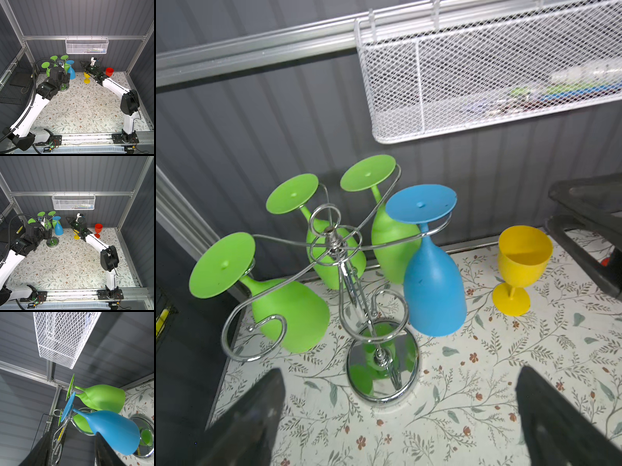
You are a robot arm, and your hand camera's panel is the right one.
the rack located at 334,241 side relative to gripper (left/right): left
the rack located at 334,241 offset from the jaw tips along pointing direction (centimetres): 18.4
